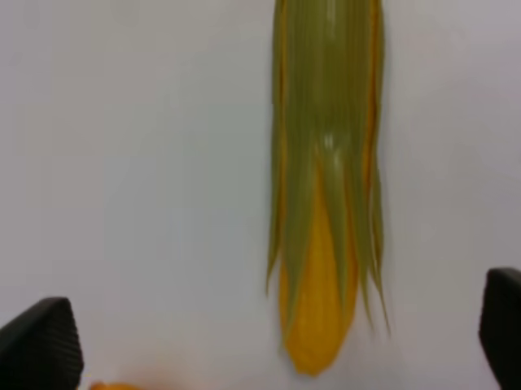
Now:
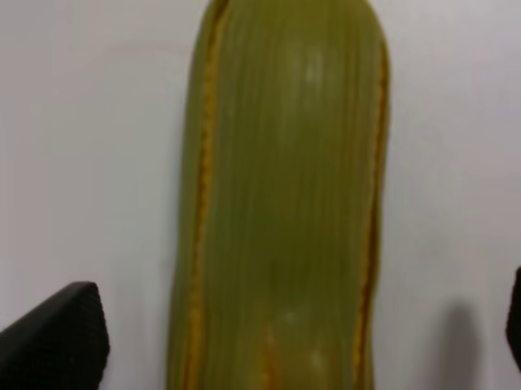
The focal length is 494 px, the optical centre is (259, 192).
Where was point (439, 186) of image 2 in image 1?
[439, 95]
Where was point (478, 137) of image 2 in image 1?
[462, 65]
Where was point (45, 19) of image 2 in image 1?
[218, 18]
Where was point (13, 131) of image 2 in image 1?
[206, 81]
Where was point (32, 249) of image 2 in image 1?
[219, 142]
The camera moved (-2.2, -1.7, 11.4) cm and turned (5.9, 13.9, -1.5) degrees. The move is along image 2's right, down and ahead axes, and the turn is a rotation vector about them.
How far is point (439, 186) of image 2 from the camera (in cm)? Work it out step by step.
In image 1: (439, 95)
Lens distortion: small
With the camera's turn undone = (439, 95) rotated by (-5.9, -13.9, 1.5) degrees = (312, 154)
Parallax in x = 312 - 439 = -127 px
Pixels from centre = 312 - 259 = 53 px
Depth = (focal length * move right - pixels from centre * move ahead) / parallax = (494 * (-2.2) - 53 * 11.4) / (-127) = (-1086.8 - 604.2) / (-127) = -1691 / (-127) = 13.3 cm
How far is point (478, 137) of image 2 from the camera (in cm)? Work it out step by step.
In image 1: (462, 65)
Lens distortion: small
With the camera's turn undone = (462, 65) rotated by (-5.9, -13.9, 1.5) degrees = (332, 128)
Parallax in x = 332 - 478 = -146 px
Pixels from centre = 332 - 259 = 73 px
Depth = (focal length * move right - pixels from centre * move ahead) / parallax = (494 * (-2.2) - 73 * 11.4) / (-146) = (-1086.8 - 832.2) / (-146) = -1919 / (-146) = 13.1 cm
